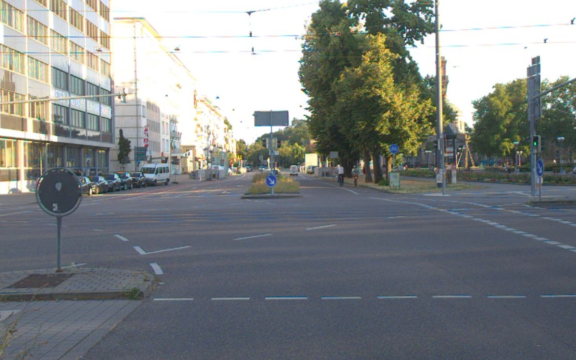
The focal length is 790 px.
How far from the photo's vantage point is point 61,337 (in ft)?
24.3

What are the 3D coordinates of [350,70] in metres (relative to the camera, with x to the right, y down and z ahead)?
(4.87, -8.12, 61.46)

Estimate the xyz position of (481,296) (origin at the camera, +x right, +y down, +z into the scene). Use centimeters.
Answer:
(240, 139, 983)

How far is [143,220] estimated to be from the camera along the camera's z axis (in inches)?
955

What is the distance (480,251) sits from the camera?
14.9m

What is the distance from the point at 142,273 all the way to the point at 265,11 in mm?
11437

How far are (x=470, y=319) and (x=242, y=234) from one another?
1044 cm

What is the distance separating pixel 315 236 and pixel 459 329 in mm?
10010

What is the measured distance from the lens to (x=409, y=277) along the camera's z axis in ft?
37.8

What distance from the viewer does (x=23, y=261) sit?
1430cm

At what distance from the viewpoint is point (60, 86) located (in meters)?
77.0

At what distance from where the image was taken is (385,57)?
59.3 m

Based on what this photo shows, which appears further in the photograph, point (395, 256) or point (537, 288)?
point (395, 256)

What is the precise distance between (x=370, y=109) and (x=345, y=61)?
392 inches

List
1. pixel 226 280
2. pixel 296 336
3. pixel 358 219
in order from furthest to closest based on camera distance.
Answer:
pixel 358 219
pixel 226 280
pixel 296 336

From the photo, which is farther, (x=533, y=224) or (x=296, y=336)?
(x=533, y=224)

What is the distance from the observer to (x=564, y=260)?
13.5 meters

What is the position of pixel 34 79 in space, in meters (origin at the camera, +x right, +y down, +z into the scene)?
(-21.91, -8.31, 68.58)

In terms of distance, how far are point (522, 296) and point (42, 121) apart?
6639cm

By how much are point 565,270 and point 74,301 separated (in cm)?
740

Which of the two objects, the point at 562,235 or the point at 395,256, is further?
the point at 562,235

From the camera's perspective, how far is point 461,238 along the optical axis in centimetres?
1720

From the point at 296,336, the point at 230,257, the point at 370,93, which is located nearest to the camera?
the point at 296,336
